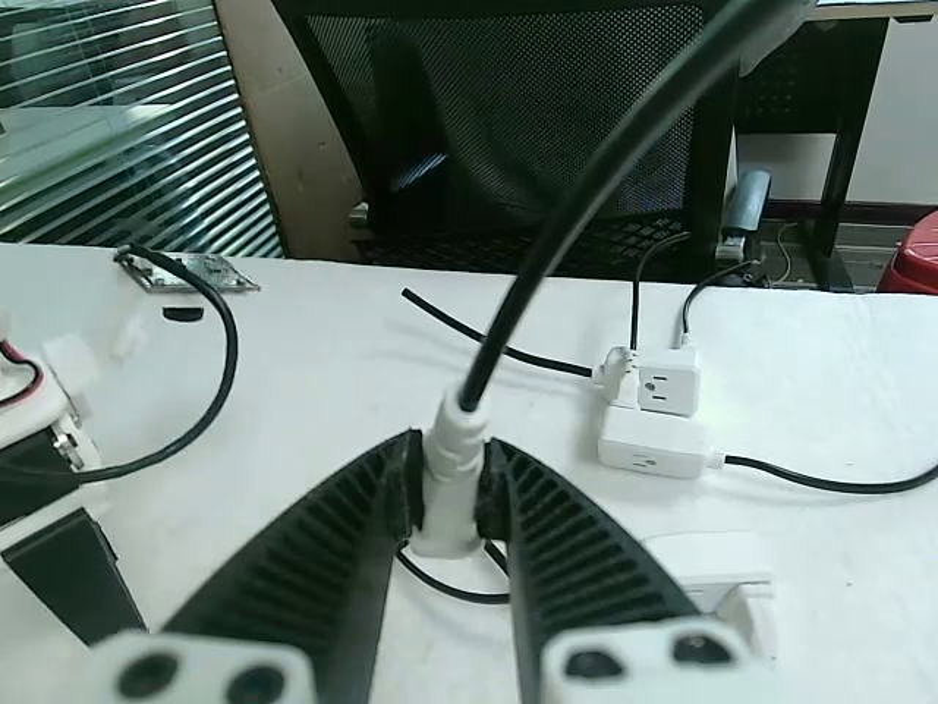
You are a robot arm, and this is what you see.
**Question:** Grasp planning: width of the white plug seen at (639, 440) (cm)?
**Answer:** 2.8 cm

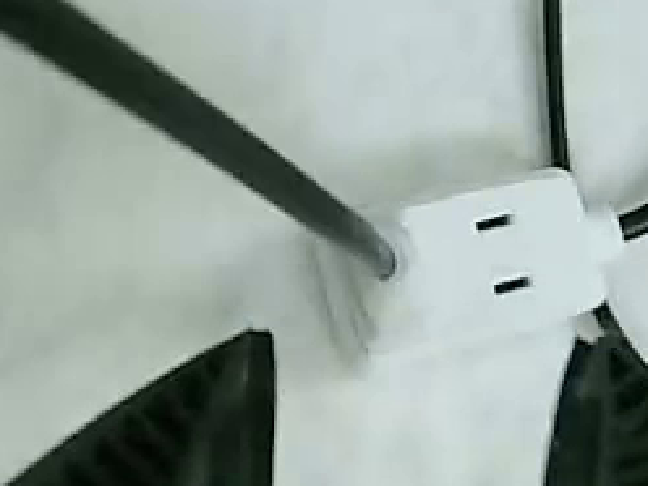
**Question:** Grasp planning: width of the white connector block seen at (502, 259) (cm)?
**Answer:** 2.7 cm

